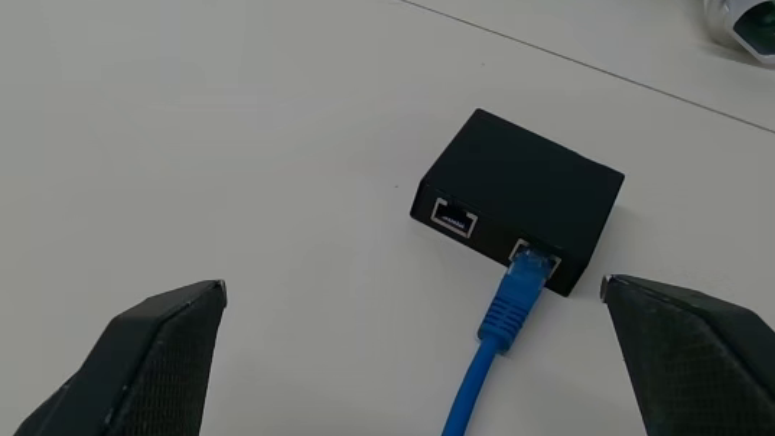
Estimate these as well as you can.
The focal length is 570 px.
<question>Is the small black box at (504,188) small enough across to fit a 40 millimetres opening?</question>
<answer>no</answer>
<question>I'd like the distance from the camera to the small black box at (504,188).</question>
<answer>roughly 184 millimetres</answer>
